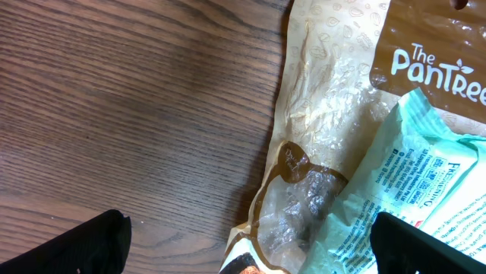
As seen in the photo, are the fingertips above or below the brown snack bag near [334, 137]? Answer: Below
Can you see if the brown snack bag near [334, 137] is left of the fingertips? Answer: Nope
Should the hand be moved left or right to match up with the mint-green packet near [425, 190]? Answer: Right
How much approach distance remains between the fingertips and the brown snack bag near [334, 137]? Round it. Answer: Approx. 4 centimeters
